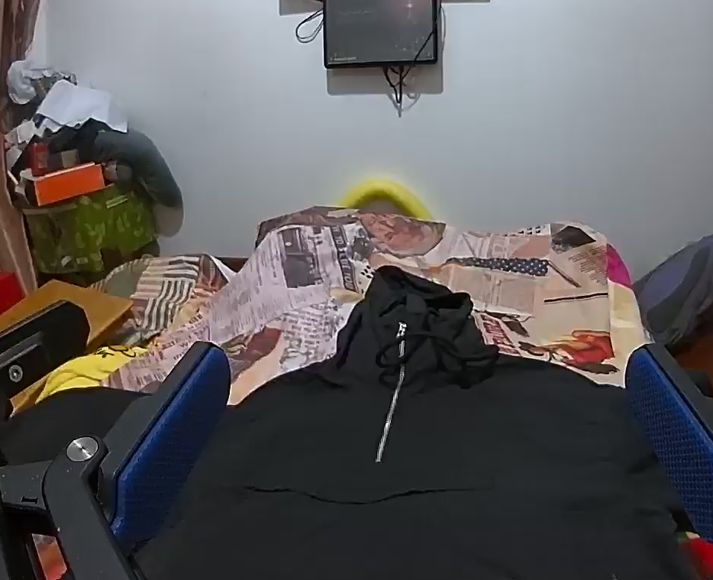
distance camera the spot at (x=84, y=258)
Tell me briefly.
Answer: Looking through the camera, the spot at (x=84, y=258) is about 1.55 m away.
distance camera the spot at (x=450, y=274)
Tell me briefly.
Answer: Looking through the camera, the spot at (x=450, y=274) is about 0.88 m away.
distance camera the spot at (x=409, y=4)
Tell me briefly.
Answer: Looking through the camera, the spot at (x=409, y=4) is about 1.31 m away.
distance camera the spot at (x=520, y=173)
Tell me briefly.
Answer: Looking through the camera, the spot at (x=520, y=173) is about 1.56 m away.
